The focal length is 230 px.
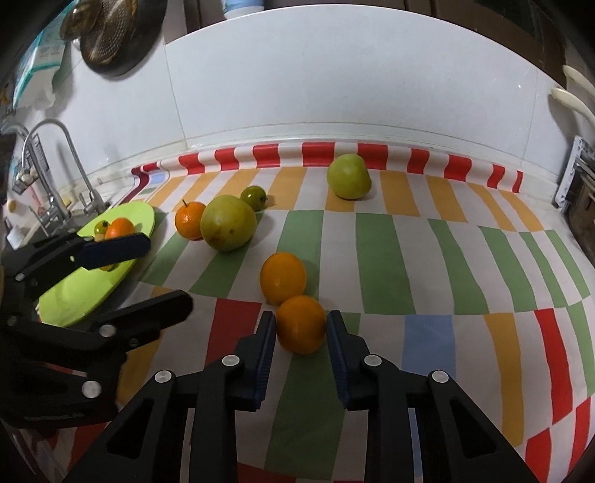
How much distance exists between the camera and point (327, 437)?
9.5 centimetres

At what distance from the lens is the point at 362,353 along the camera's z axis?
0.273ft

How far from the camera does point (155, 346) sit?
0.453 feet

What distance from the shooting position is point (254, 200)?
0.760 feet

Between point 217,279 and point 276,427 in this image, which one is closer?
point 276,427

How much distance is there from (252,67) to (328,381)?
0.359m

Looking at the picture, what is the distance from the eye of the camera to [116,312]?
0.073 metres

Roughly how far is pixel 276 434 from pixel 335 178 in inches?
9.00

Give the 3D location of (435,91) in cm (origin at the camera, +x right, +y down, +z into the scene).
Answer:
(18.2, -22.2, 21.0)

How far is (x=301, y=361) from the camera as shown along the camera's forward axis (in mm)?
130

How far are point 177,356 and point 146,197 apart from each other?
12.10 inches

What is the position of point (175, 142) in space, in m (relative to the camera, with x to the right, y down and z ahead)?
(-0.221, -0.201, 0.326)

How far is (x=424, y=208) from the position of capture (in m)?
0.226

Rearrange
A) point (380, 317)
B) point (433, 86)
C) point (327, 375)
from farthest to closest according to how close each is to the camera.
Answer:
point (433, 86) > point (380, 317) > point (327, 375)

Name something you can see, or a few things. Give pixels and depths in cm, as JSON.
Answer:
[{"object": "cloth", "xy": [376, 256], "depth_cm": 18.4}, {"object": "wall", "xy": [335, 74], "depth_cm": 22.8}]

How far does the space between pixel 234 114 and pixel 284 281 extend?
0.928 feet

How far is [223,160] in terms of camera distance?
320 mm

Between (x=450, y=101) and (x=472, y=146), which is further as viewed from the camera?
(x=472, y=146)
